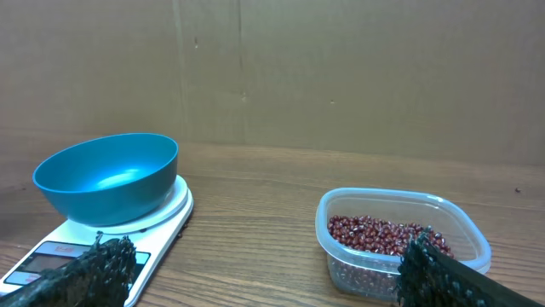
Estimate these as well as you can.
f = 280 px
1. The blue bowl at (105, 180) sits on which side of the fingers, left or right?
Left, no doubt.
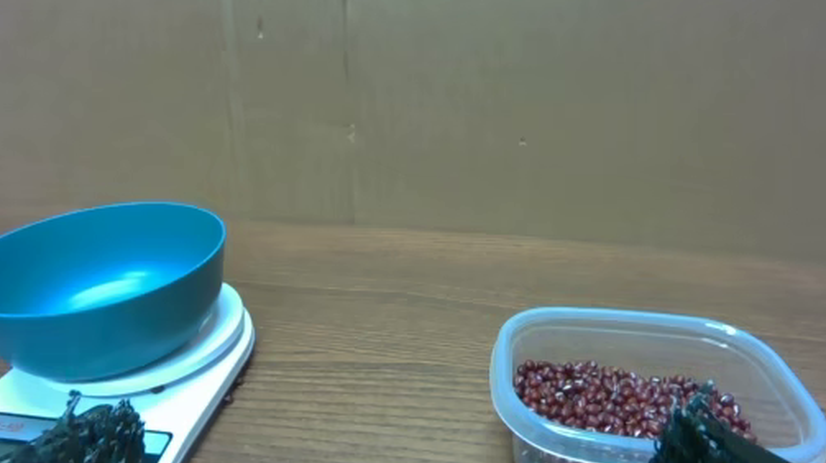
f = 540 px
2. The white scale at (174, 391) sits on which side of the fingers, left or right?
Left, no doubt.
